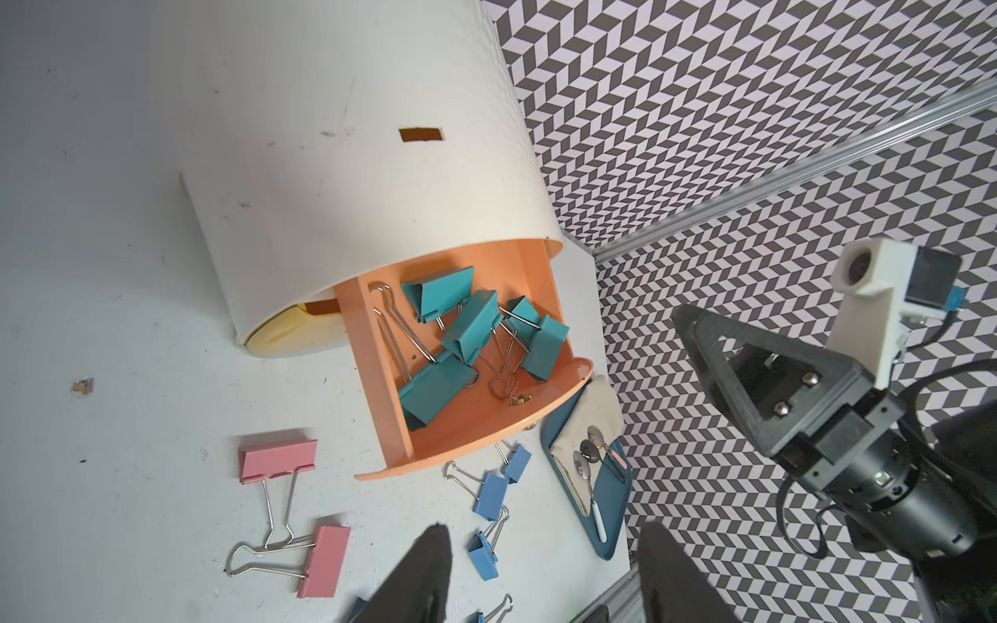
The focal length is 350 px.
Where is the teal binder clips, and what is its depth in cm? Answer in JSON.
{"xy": [469, 323], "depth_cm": 25.0}
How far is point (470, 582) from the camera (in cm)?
44.0
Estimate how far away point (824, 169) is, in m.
0.71
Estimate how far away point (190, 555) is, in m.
0.25
